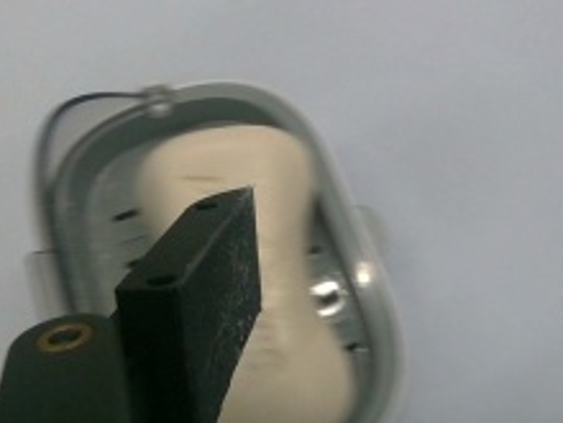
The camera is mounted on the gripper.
Compared with the spot at [413, 98], is the soap dish at pixel [90, 190] farther from the camera?
Answer:
Nope
From the camera's viewpoint, is the spot at [538, 106] closer in than the spot at [90, 175]?
Answer:
Nope
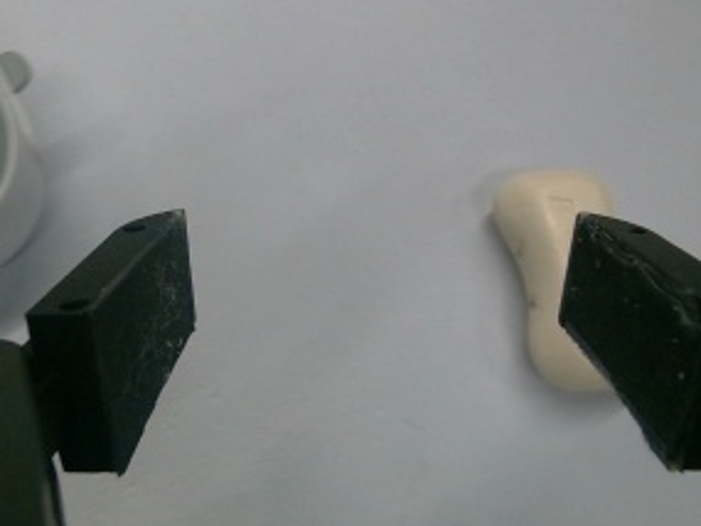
Compared with the spot at [254, 1], is the spot at [598, 210] farther from the camera?
Answer:
Nope
From the camera's viewpoint, is the spot at [461, 18] closer in than the soap at pixel [542, 239]?
Answer:
Nope
